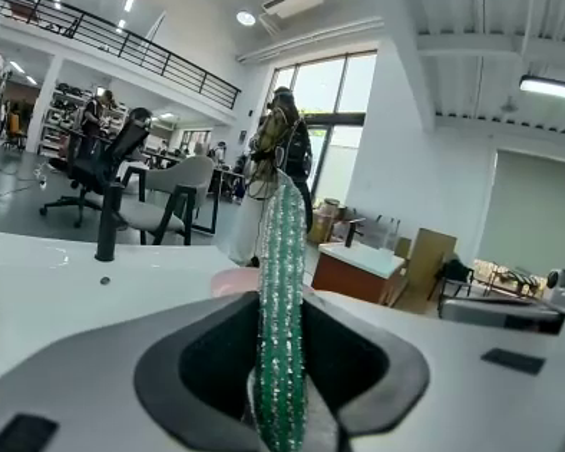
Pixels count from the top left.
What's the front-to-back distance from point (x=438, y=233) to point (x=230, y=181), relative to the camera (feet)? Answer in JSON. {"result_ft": 7}
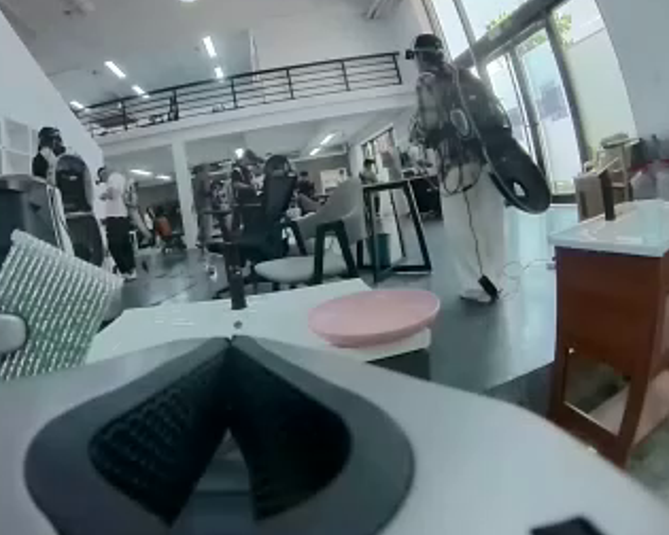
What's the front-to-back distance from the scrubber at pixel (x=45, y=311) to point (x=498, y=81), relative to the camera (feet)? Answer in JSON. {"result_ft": 14}
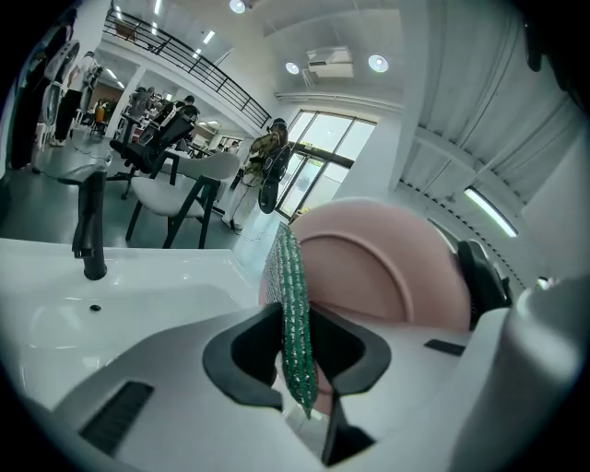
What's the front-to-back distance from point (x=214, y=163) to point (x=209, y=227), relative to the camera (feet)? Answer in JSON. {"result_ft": 2}
